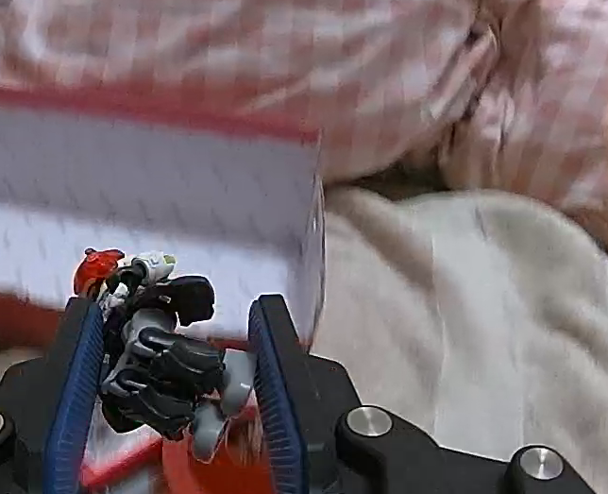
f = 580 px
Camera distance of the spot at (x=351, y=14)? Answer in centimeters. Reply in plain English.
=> The distance between the lens and the spot at (x=351, y=14) is 40.4 cm.
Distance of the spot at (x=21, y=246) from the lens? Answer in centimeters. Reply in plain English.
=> In this image, the depth of the spot at (x=21, y=246) is roughly 35.3 cm.
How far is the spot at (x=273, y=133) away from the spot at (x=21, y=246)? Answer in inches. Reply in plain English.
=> The spot at (x=21, y=246) lies at a distance from the spot at (x=273, y=133) of about 7.2 in.
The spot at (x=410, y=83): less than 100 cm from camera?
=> yes
